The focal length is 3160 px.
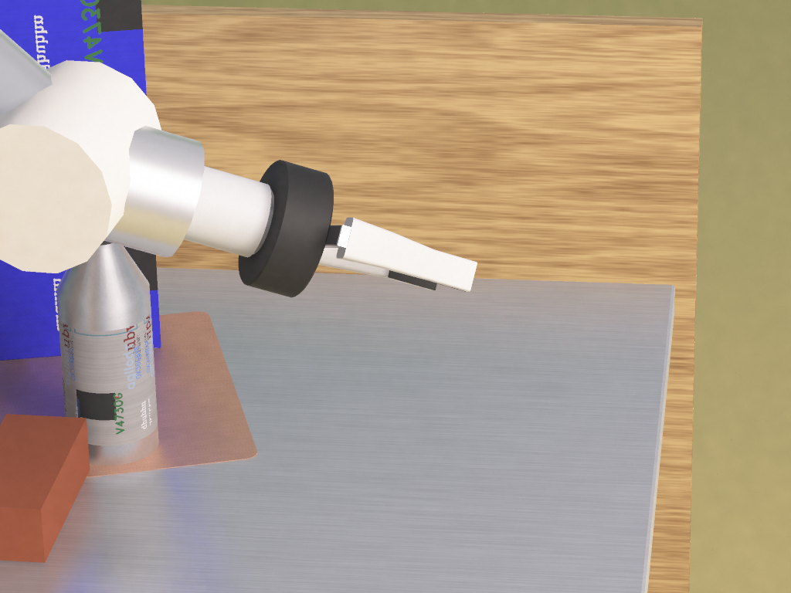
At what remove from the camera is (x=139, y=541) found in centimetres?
203.8

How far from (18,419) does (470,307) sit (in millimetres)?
392

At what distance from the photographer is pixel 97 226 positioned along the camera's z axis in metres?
1.670

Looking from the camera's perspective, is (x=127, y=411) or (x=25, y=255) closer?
(x=25, y=255)

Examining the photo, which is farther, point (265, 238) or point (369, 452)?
point (369, 452)

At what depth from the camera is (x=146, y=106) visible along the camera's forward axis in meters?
1.730

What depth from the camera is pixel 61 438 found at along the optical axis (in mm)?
2083

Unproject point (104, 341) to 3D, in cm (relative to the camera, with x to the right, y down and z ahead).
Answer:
(-19.2, 3.0, 209.1)

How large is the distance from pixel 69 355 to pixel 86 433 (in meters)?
0.054

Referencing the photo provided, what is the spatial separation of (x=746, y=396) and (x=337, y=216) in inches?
53.70

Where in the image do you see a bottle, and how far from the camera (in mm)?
[109, 355], 2095 mm

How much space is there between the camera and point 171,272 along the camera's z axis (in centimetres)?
240.8

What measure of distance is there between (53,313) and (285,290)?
21.84 inches

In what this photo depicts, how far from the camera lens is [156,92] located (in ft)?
8.512

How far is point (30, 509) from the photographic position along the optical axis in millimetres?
1999

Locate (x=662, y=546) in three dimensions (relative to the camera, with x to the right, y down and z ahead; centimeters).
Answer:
(23.0, 21.5, 272.1)

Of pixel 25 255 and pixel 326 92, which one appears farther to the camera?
pixel 326 92

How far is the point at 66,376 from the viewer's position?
2.118 metres
